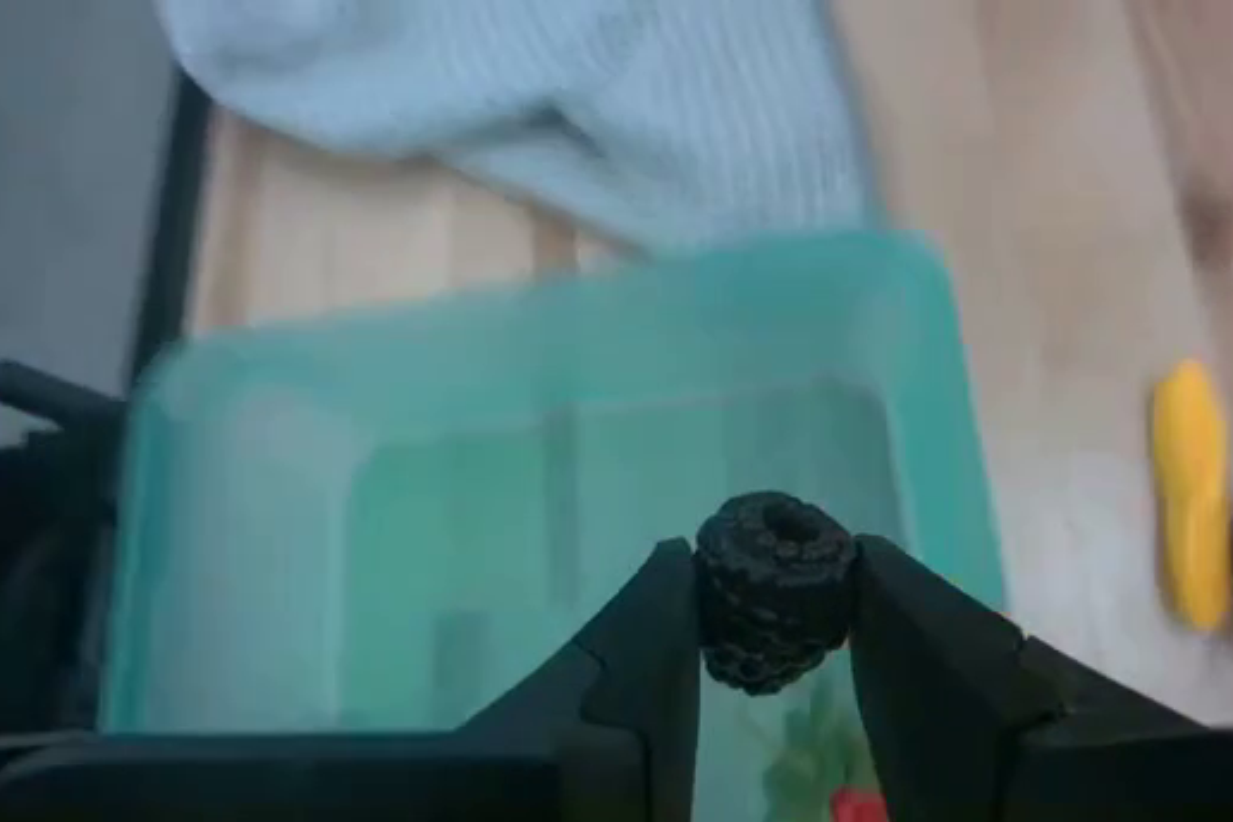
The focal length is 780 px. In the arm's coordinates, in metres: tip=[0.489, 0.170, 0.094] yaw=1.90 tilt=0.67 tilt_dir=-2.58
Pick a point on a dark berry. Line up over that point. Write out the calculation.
Dark berry: pixel (773, 569)
Spot straight below the gripper: (771, 566)
Gap right in the image ≈ 0.001 m
Gap up in the image ≈ -0.003 m
Image right, in the arm's axes = (cos(yaw), sin(yaw)) = (cos(1.90), sin(1.90)) = (-0.323, 0.946)
Image up, in the arm's axes = (-sin(yaw), cos(yaw)) = (-0.946, -0.323)
Move = gap right · image right + gap up · image up = 0.001 · (-0.323, 0.946) + (-0.003) · (-0.946, -0.323) = (0.003, 0.002) m
New position = tip + move = (0.489, 0.170) + (0.003, 0.002) = (0.492, 0.172) m
Length of the move = √(0.003² + 0.002²) = 0.004 m
Lined up before the move (within 0.02 m)? 0.004 < 0.02, so yes
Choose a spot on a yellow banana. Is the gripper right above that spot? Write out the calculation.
Yellow banana: pixel (1191, 488)
Spot straight below the gripper: (771, 566)
Gap right in the image ≈ 0.095 m
Gap up in the image ≈ 0.029 m
Image right, in the arm's axes = (cos(yaw), sin(yaw)) = (cos(1.90), sin(1.90)) = (-0.323, 0.946)
Image up, in the arm's axes = (-sin(yaw), cos(yaw)) = (-0.946, -0.323)
Move = gap right · image right + gap up · image up = 0.095 · (-0.323, 0.946) + 0.029 · (-0.946, -0.323) = (-0.058, 0.081) m
New position = tip + move = (0.489, 0.170) + (-0.058, 0.081) = (0.431, 0.251) m
Length of the move = √((-0.058)² + 0.081²) = 0.100 m
Lined up (within 0.02 m)? 0.100 ≥ 0.02, so no
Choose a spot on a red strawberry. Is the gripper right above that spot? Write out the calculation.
Red strawberry: pixel (856, 820)
Spot straight below the gripper: (771, 566)
Gap right in the image ≈ 0.010 m
Gap up in the image ≈ -0.046 m
Image right, in the arm's axes = (cos(yaw), sin(yaw)) = (cos(1.90), sin(1.90)) = (-0.323, 0.946)
Image up, in the arm's axes = (-sin(yaw), cos(yaw)) = (-0.946, -0.323)
Move = gap right · image right + gap up · image up = 0.010 · (-0.323, 0.946) + (-0.046) · (-0.946, -0.323) = (0.040, 0.024) m
New position = tip + move = (0.489, 0.170) + (0.040, 0.024) = (0.529, 0.194) m
Length of the move = √(0.040² + 0.024²) = 0.047 m
Lined up (within 0.02 m)? 0.047 ≥ 0.02, so no
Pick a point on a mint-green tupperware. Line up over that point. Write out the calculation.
Mint-green tupperware: pixel (483, 505)
Spot straight below the gripper: (771, 566)
Gap right in the image ≈ -0.093 m
Gap up in the image ≈ 0.033 m
Image right, in the arm's axes = (cos(yaw), sin(yaw)) = (cos(1.90), sin(1.90)) = (-0.323, 0.946)
Image up, in the arm's axes = (-sin(yaw), cos(yaw)) = (-0.946, -0.323)
Move = gap right · image right + gap up · image up = -0.093 · (-0.323, 0.946) + 0.033 · (-0.946, -0.323) = (-0.001, -0.099) m
New position = tip + move = (0.489, 0.170) + (-0.001, -0.099) = (0.488, 0.071) m
Length of the move = √((-0.001)² + (-0.099)²) = 0.099 m
Lined up before the move (within 0.02 m)? 0.099 ≥ 0.02, so no
